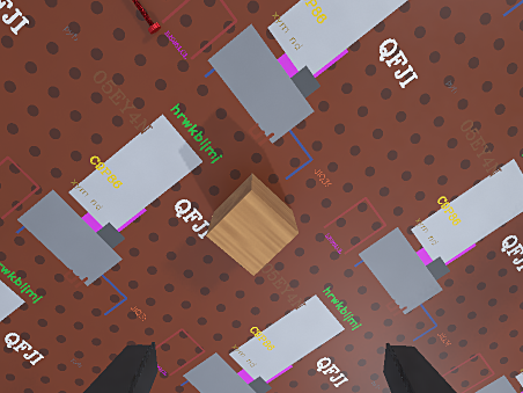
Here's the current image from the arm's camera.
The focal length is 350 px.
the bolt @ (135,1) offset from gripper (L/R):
7.4 cm left
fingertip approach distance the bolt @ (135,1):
12.3 cm
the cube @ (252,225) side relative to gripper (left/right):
Left
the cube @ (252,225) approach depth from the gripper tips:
9.4 cm
